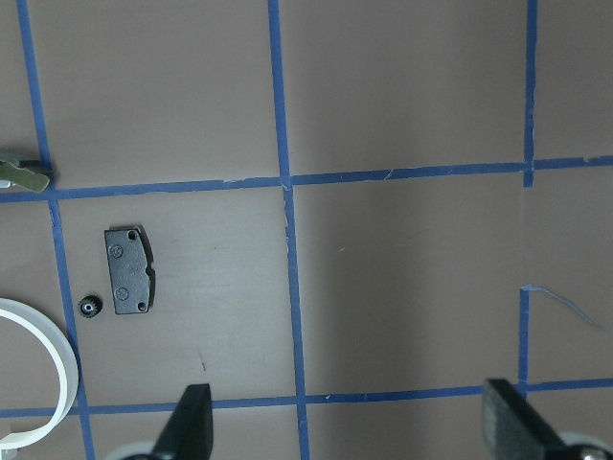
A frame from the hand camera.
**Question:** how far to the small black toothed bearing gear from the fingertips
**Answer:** 38.7 centimetres.

